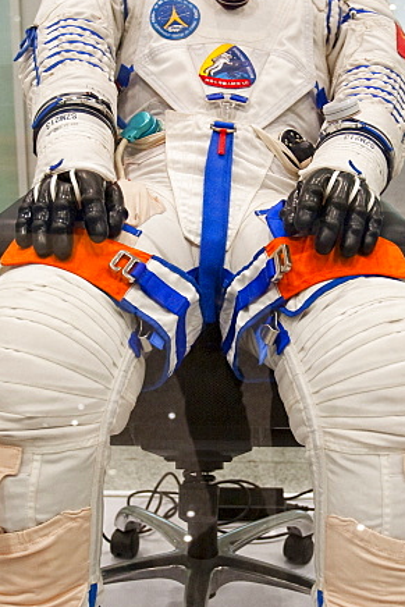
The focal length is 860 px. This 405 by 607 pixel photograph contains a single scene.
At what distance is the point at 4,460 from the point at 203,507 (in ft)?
1.87

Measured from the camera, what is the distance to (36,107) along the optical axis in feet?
3.94

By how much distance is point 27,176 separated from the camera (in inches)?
83.4

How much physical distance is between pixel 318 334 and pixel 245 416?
257 mm

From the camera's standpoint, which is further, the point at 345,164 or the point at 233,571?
the point at 233,571

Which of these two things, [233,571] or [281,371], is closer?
[281,371]

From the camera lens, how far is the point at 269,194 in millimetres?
1136

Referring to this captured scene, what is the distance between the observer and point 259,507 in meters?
1.58

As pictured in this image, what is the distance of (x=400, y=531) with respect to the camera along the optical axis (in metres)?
0.89

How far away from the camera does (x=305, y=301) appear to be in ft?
3.20

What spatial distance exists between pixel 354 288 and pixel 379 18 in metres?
0.54

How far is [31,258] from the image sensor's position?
3.26 ft

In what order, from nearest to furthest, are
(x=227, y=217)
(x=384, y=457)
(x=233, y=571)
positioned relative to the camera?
(x=384, y=457)
(x=227, y=217)
(x=233, y=571)

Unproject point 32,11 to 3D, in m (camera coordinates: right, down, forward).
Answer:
(-0.38, -0.66, 1.97)

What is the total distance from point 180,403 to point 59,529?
0.31 m

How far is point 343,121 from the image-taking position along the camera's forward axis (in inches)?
46.3

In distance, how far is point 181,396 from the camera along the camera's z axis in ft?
3.83

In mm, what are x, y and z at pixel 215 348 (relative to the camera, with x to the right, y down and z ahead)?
(18, 62, 1164)

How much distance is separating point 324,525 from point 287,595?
64 centimetres

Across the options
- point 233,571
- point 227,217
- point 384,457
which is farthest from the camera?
point 233,571

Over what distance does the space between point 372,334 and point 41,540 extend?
41 cm

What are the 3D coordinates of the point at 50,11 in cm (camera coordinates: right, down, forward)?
(-22, -42, 124)
